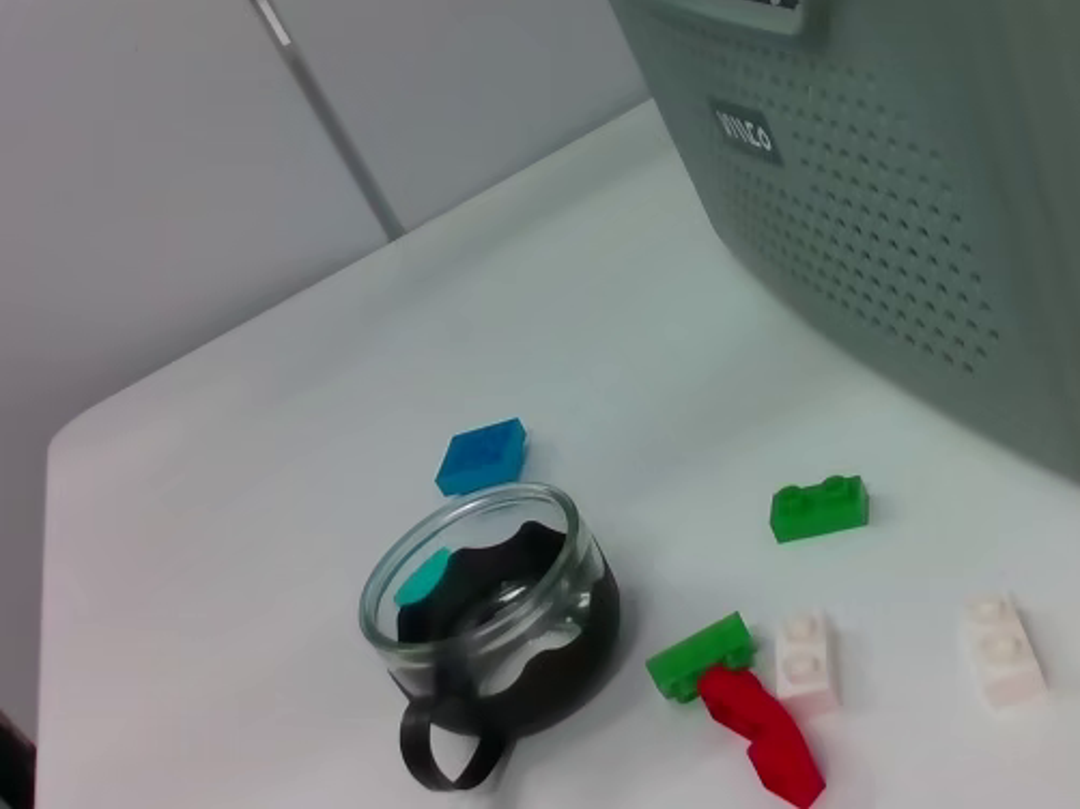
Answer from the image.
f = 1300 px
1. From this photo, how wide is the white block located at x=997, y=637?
1.6 cm
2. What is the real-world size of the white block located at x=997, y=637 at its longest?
3.0 cm
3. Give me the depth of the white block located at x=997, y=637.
35.5 cm
